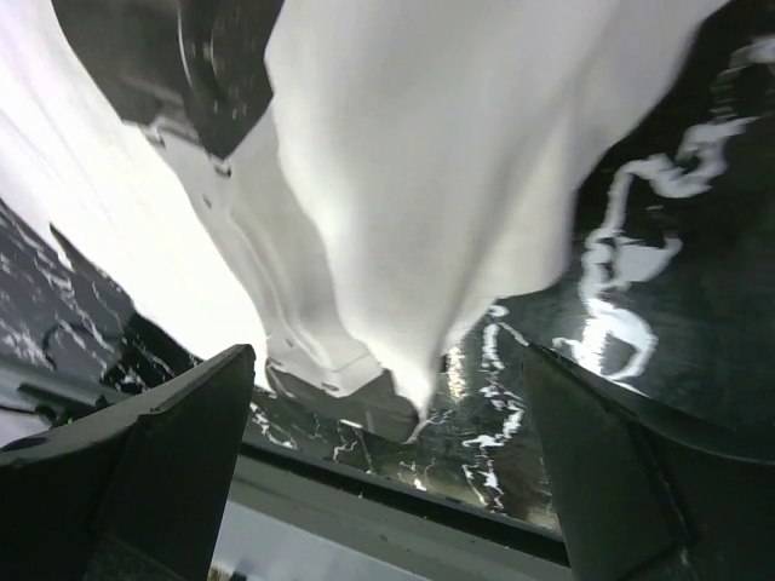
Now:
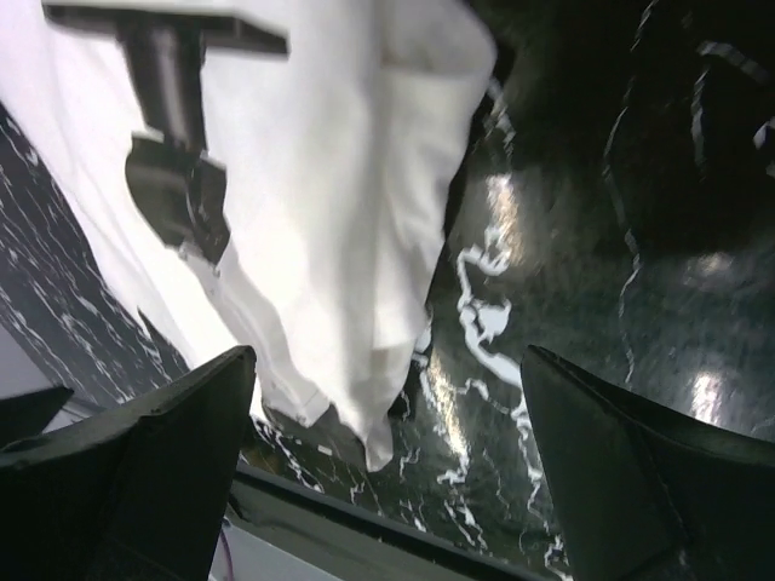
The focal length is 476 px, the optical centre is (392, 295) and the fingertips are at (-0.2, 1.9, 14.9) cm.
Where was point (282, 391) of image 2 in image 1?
[305, 351]
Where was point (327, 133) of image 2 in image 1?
out of view
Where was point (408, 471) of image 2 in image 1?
[425, 432]
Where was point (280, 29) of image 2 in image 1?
out of view
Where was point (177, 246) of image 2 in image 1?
[145, 123]
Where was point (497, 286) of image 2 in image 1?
[667, 218]
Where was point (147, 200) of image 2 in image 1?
[90, 36]
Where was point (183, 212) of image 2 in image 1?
[168, 60]
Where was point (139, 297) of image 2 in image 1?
[55, 206]
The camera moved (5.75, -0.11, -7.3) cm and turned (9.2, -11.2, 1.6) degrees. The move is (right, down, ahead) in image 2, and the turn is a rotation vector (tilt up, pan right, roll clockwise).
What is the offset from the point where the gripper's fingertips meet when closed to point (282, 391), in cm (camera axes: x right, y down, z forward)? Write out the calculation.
In image 1: (305, 351)
Lens distortion: small
Corrected for the turn = (305, 351) rotated by (-9.2, 11.2, -1.6) degrees = (401, 430)
Shift in x = 401 − 282 = 119 px
Pixels from centre = 401 − 392 = 9 px
Depth = (focal length × move right − pixels from centre × move ahead) ÷ shift = (476 × 5.75 − 9 × (-7.3)) ÷ 119 = (2737 − (-65.7)) ÷ 119 = 2802.7 ÷ 119 = 23.6 cm
Right of the camera = (x − centre x) × depth ÷ focal length = (282 − 392) × 23.6 ÷ 476 = -5.5 cm
Down from the camera = (y − centre y) × depth ÷ focal length = (391 − 295) × 23.6 ÷ 476 = 4.8 cm
From the fingertips = (right, down, depth) − fingertips = (-5.5, 4.8, 23.6) − (-0.2, 1.9, 14.9) = (-5.3, 2.9, 8.7) cm
Would the fingertips close on that exact spot? no
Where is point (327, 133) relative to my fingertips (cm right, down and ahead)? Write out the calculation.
In image 1: out of view, so can't triangulate
Depth ≈ 14.3 cm
Right of the camera = (x − centre x) × depth ÷ focal length = (327 − 392) × 14.3 ÷ 476 = -2.0 cm
Down from the camera = (y − centre y) × depth ÷ focal length = (133 − 295) × 14.3 ÷ 476 = -4.9 cm
From the fingertips = (right, down, depth) − fingertips = (-2.0, -4.9, 14.3) − (-0.2, 1.9, 14.9) = (-1.8, -6.8, -0.6) cm
Would the fingertips close on that exact spot? no
